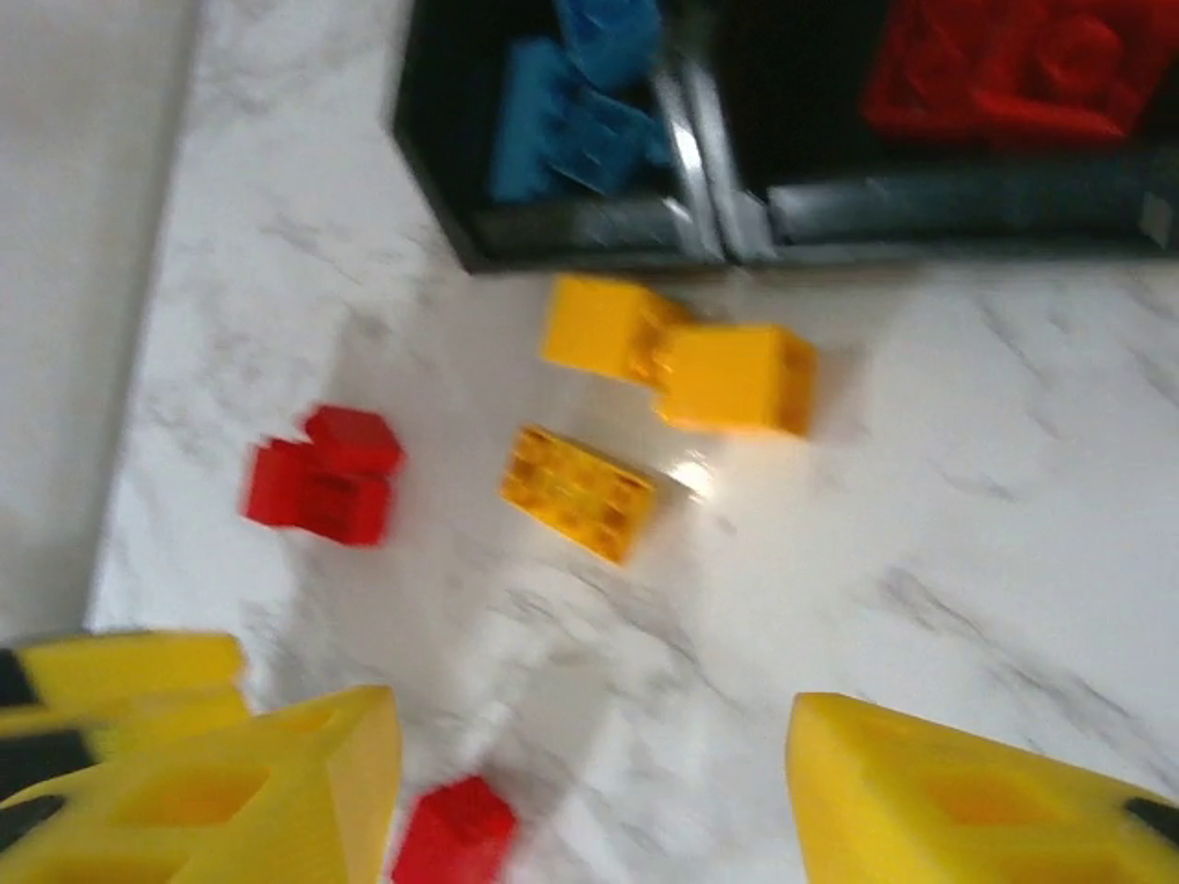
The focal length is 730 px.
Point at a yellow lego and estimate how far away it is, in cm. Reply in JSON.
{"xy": [571, 488], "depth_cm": 26.7}
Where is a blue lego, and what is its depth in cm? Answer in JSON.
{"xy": [542, 78], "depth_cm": 27.8}
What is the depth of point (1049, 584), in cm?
19.5
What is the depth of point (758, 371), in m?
0.217
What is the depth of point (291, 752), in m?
0.072
